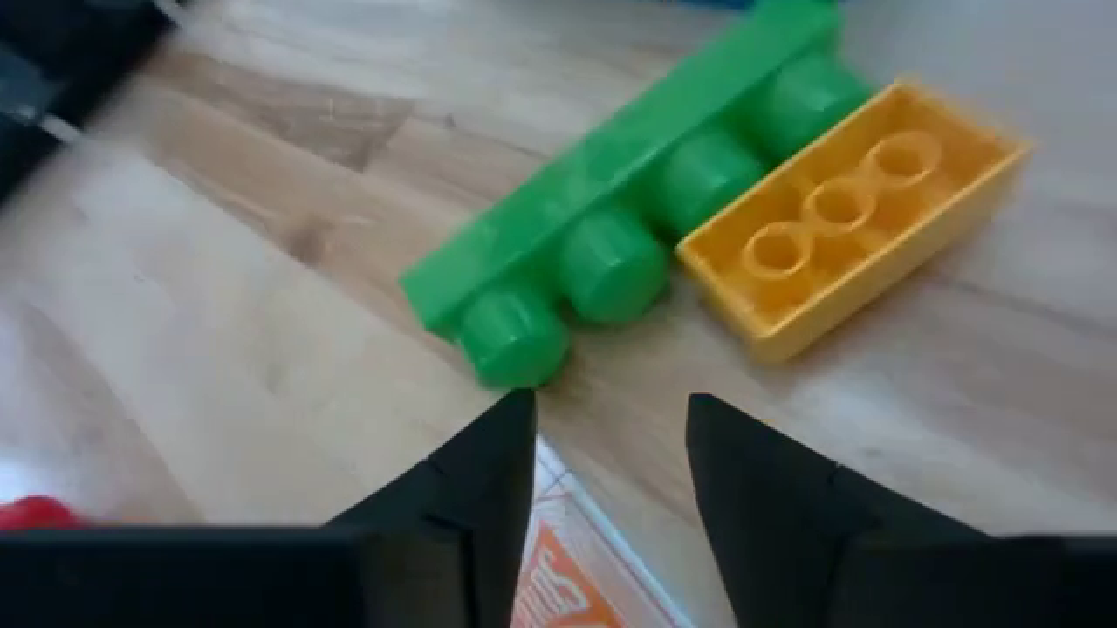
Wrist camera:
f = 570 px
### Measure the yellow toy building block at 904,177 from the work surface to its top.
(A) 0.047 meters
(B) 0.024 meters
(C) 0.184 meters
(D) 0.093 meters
B

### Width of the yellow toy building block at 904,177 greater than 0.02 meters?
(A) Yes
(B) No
A

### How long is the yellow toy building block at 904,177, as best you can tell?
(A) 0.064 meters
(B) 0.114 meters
A

